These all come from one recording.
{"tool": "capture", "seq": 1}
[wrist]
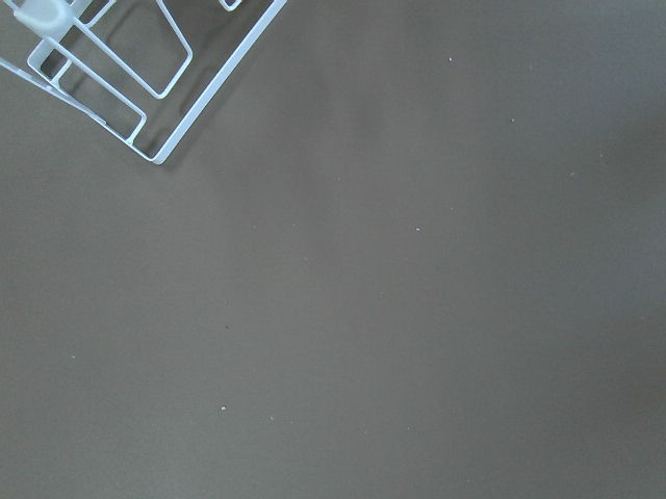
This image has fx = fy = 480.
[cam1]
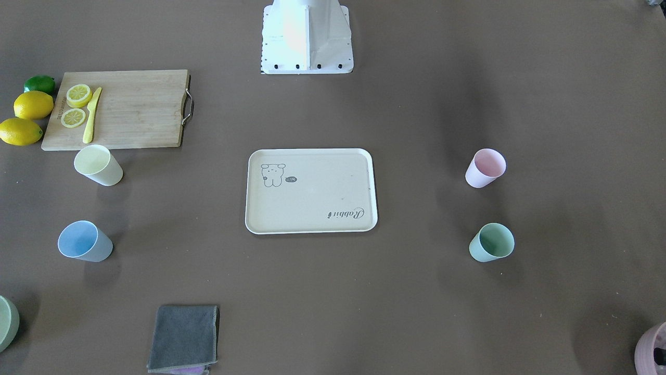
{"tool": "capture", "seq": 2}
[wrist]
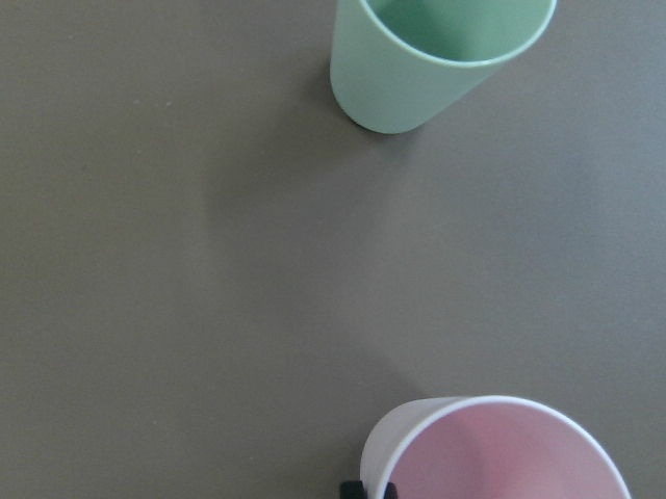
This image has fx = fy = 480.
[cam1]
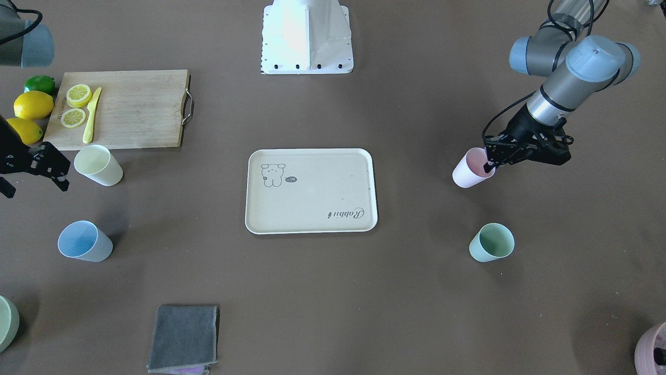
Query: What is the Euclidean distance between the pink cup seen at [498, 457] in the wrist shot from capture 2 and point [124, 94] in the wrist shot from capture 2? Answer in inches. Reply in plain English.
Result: I get 9.0 in.
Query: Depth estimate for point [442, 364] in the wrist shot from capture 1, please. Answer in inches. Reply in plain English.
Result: It's about 14.5 in away.
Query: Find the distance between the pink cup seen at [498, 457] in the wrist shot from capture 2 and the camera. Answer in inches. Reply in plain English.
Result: Somewhere near 8.0 in.
